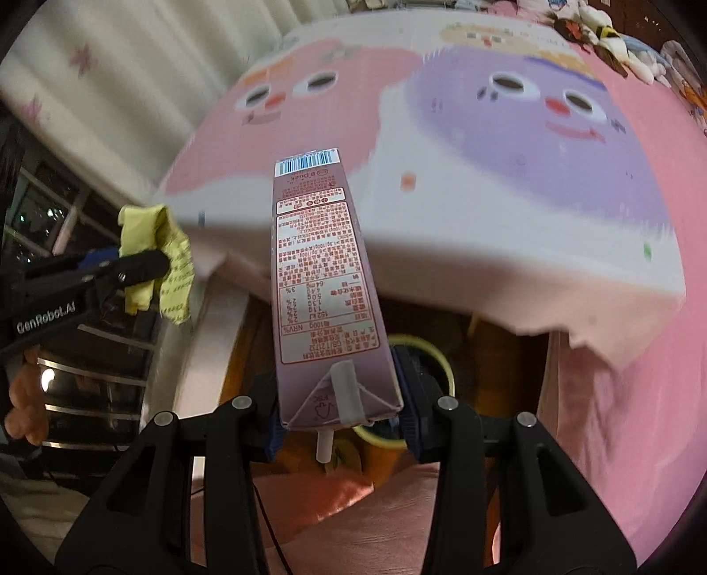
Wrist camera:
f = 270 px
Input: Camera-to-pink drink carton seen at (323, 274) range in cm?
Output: 9.8
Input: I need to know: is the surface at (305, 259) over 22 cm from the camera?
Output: No.
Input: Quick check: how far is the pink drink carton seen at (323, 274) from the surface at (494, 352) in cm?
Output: 75.7
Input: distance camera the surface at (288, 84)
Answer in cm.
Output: 31.1
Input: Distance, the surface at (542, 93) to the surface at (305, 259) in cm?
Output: 33.1
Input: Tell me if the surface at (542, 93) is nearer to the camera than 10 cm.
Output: No.
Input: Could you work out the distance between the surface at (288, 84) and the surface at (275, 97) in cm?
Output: 3.5
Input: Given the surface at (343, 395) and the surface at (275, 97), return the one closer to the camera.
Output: surface at (343, 395)
